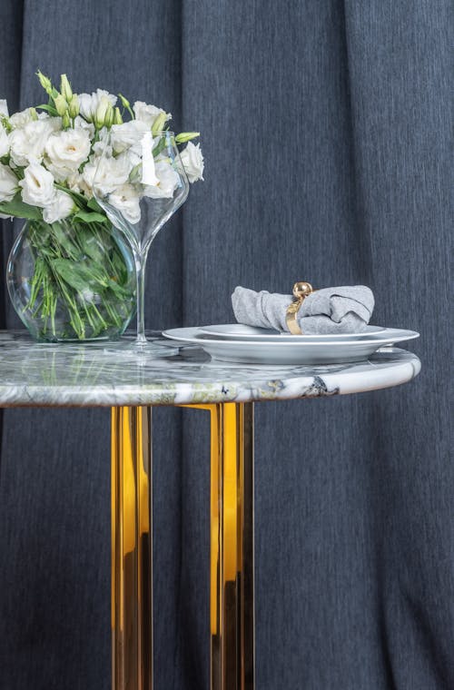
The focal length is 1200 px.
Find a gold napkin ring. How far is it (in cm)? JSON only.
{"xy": [296, 306], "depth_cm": 134.5}
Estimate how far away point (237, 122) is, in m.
1.911
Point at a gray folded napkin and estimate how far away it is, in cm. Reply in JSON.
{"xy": [311, 310], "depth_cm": 132.8}
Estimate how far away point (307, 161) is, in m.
1.906
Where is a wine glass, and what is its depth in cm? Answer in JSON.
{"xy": [140, 196], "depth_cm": 135.5}
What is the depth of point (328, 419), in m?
1.887
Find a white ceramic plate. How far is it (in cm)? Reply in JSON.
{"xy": [290, 348], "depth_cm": 121.8}
